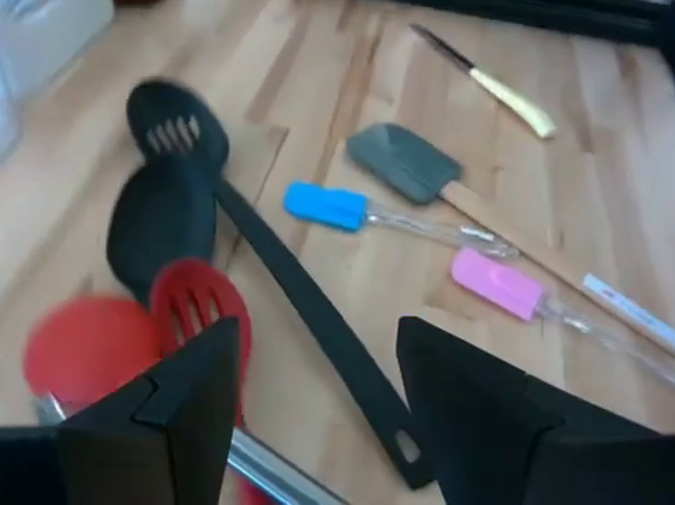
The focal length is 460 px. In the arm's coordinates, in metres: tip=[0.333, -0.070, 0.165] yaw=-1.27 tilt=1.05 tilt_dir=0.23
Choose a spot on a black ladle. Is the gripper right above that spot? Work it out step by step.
Black ladle: pixel (160, 229)
Spot straight below the gripper: (269, 477)
Gap right in the image ≈ -0.074 m
Gap up in the image ≈ 0.152 m
Image right, in the arm's axes = (cos(yaw), sin(yaw)) = (cos(-1.27), sin(-1.27)) = (0.296, -0.955)
Image up, in the arm's axes = (-sin(yaw), cos(yaw)) = (0.955, 0.296)
Move = gap right × image right + gap up × image up = -0.074 × (0.296, -0.955) + 0.152 × (0.955, 0.296) = (0.123, 0.116) m
Goal = tip + move = (0.333, -0.070) + (0.123, 0.116) = (0.456, 0.046) m
Distance to move = √(0.123² + 0.116²) = 0.169 m
Lined up (within 0.02 m)? 0.169 ≥ 0.02, so no
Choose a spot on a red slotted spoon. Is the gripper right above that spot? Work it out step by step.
Red slotted spoon: pixel (199, 296)
Spot straight below the gripper: (269, 477)
Gap right in the image ≈ -0.044 m
Gap up in the image ≈ 0.106 m
Image right, in the arm's axes = (cos(yaw), sin(yaw)) = (cos(-1.27), sin(-1.27)) = (0.296, -0.955)
Image up, in the arm's axes = (-sin(yaw), cos(yaw)) = (0.955, 0.296)
Move = gap right × image right + gap up × image up = -0.044 × (0.296, -0.955) + 0.106 × (0.955, 0.296) = (0.088, 0.073) m
Goal = tip + move = (0.333, -0.070) + (0.088, 0.073) = (0.421, 0.003) m
Distance to move = √(0.088² + 0.073²) = 0.114 m
Lined up (within 0.02 m)? 0.114 ≥ 0.02, so no
